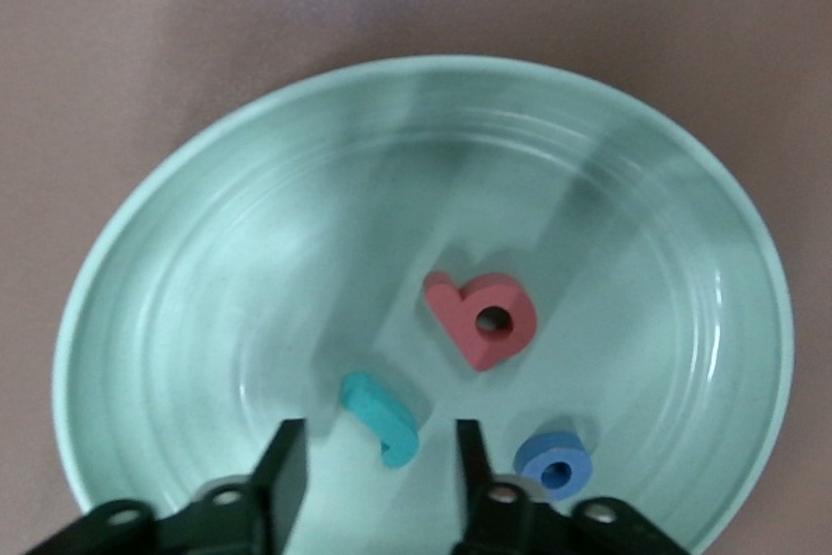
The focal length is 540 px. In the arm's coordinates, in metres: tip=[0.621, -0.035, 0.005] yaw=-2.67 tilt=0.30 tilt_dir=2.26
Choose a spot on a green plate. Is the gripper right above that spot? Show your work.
Green plate: at (172, 265)
Spot straight below the gripper: (379, 448)
Error right in the image: about -0.051 m
Error up in the image: about 0.062 m
Image right, in the arm's axes = (cos(yaw), sin(yaw)) = (cos(-2.67), sin(-2.67)) = (-0.891, -0.454)
Image up, in the arm's axes = (-sin(yaw), cos(yaw)) = (0.454, -0.891)
Move = error right * image right + error up * image up = -0.051 * (-0.891, -0.454) + 0.062 * (0.454, -0.891) = (0.074, -0.032) m
New position = tip + move = (0.621, -0.035) + (0.074, -0.032) = (0.695, -0.067) m
Length of the move = sqrt(0.074^2 + (-0.032)^2) = 0.081 m
Lined up (within 0.02 m)? 0.081 >= 0.02, so no
